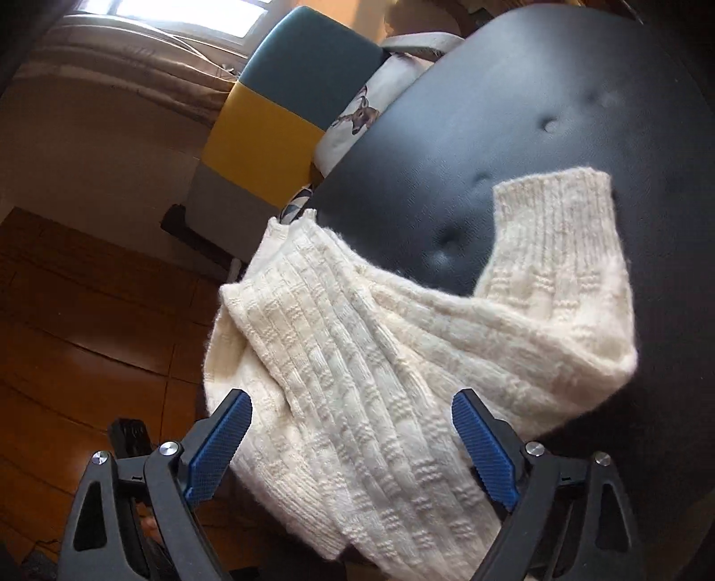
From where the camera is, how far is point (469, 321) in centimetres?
10.8

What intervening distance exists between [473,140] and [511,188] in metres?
0.054

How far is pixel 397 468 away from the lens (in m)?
0.103

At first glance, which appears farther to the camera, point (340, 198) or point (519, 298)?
point (340, 198)

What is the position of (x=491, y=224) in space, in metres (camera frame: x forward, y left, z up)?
(0.114, -0.067, 0.042)

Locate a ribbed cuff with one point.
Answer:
(559, 215)

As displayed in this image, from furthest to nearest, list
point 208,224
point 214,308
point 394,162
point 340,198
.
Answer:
point 214,308 → point 208,224 → point 340,198 → point 394,162

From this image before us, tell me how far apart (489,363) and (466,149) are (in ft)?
0.417

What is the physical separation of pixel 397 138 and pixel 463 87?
3.16 inches

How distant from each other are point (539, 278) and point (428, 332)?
2.32 inches

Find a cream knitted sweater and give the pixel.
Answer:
(358, 349)

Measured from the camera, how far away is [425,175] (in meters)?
0.167

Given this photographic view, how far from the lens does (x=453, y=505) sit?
0.085 m

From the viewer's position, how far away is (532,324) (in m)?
0.083

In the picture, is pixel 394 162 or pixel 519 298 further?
pixel 394 162

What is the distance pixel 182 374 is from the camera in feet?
4.142

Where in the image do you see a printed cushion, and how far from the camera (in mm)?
(362,112), 607 mm

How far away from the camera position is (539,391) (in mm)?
77

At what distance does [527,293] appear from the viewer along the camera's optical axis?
9.4 cm

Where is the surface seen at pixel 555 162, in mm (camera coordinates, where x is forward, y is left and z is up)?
(86, -93, 69)

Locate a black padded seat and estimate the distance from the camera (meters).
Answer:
[514,125], 0.107 meters
